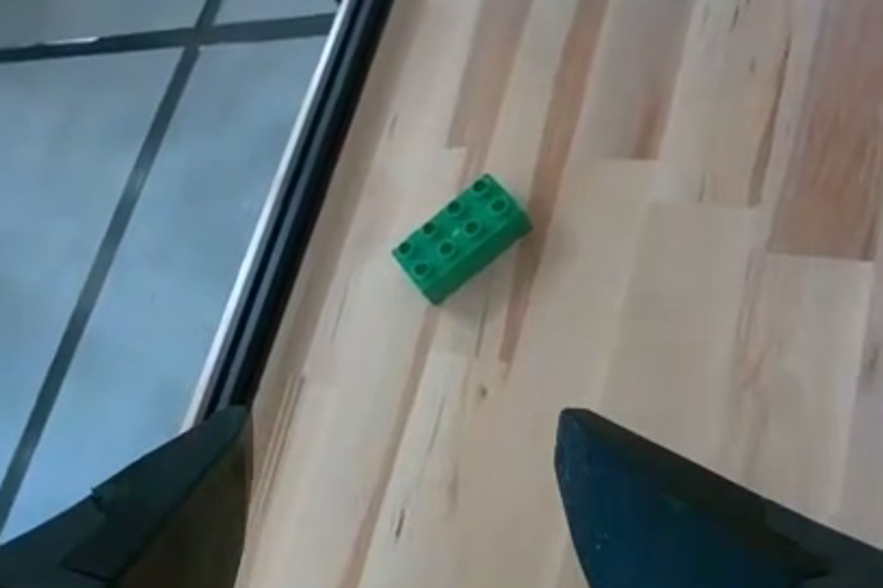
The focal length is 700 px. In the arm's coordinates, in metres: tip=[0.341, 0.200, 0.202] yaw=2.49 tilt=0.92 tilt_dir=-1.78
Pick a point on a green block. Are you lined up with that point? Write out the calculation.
Green block: at (457, 243)
Where the gripper would land, going straight down: (645, 576)
Gap right in the image ≈ -0.058 m
Gap up in the image ≈ 0.159 m
Image right, in the arm's axes = (cos(yaw), sin(yaw)) = (cos(2.49), sin(2.49)) = (-0.795, 0.606)
Image up, in the arm's axes = (-sin(yaw), cos(yaw)) = (-0.606, -0.795)
Move = gap right × image right + gap up × image up = -0.058 × (-0.795, 0.606) + 0.159 × (-0.606, -0.795) = (-0.050, -0.162) m
New position = tip + move = (0.341, 0.200) + (-0.050, -0.162) = (0.291, 0.038) m
Length of the move = √((-0.050)² + (-0.162)²) = 0.170 m
Lined up (within 0.02 m)? 0.170 ≥ 0.02, so no
